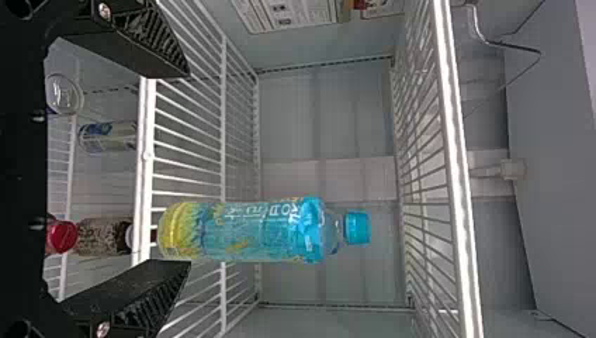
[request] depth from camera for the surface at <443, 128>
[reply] 25.2 centimeters.
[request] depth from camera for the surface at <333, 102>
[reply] 63.1 centimeters.
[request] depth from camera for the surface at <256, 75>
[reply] 63.3 centimeters.
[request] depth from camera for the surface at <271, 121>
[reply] 64.6 centimeters.
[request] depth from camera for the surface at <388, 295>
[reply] 57.1 centimeters.
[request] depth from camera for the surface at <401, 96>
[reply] 52.9 centimeters.
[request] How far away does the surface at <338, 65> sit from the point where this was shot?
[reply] 61.3 centimeters.
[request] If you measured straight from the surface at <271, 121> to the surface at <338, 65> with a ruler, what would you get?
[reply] 17.7 centimeters.
